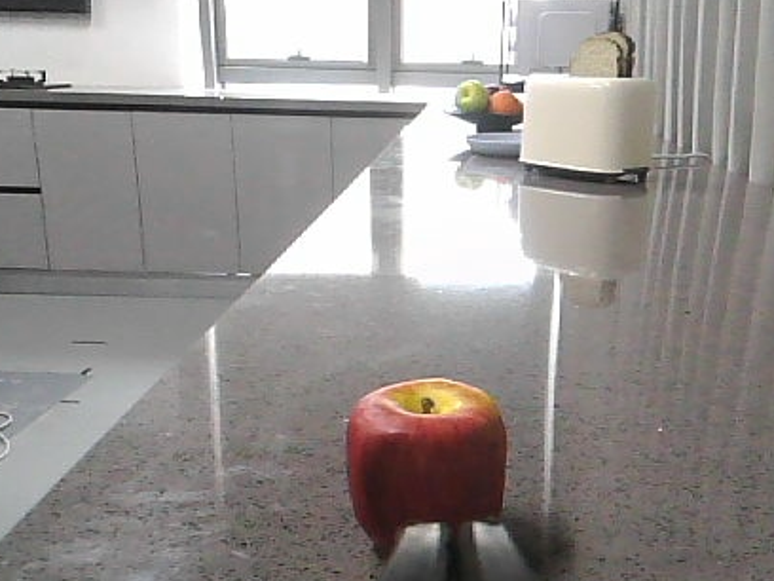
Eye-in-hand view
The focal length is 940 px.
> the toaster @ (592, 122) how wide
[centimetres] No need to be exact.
15 cm
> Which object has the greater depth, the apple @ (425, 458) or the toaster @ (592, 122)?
the toaster
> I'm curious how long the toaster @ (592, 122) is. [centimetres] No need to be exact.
22 cm
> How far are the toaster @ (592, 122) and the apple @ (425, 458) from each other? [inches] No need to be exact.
48 in
